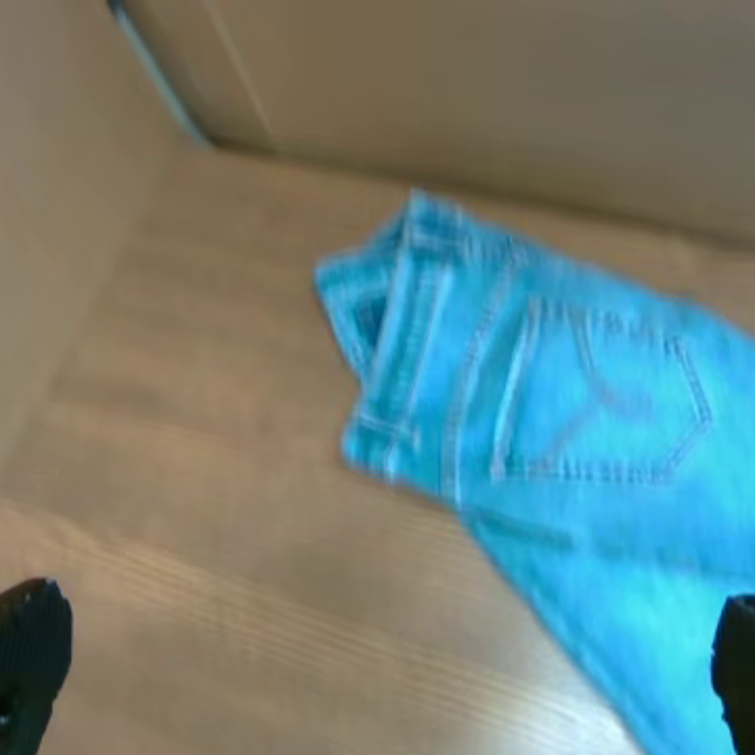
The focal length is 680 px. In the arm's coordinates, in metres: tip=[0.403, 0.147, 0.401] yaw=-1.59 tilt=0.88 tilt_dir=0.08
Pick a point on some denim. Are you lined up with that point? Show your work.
Denim: at (661, 470)
Where the gripper would land, going straight down: (458, 667)
Gap right in the image: about 0.148 m
Gap up in the image: about 0.130 m
Image right, in the arm's axes = (cos(yaw), sin(yaw)) = (cos(-1.59), sin(-1.59)) = (-0.019, -1.000)
Image up, in the arm's axes = (-sin(yaw), cos(yaw)) = (1.000, -0.019)
Move = gap right * image right + gap up * image up = 0.148 * (-0.019, -1.000) + 0.130 * (1.000, -0.019) = (0.127, -0.150) m
Target = tip + move = (0.403, 0.147) + (0.127, -0.150) = (0.530, -0.003) m
Distance to move = sqrt(0.127^2 + (-0.150)^2) = 0.197 m
Lined up (within 0.02 m)? 0.197 >= 0.02, so no
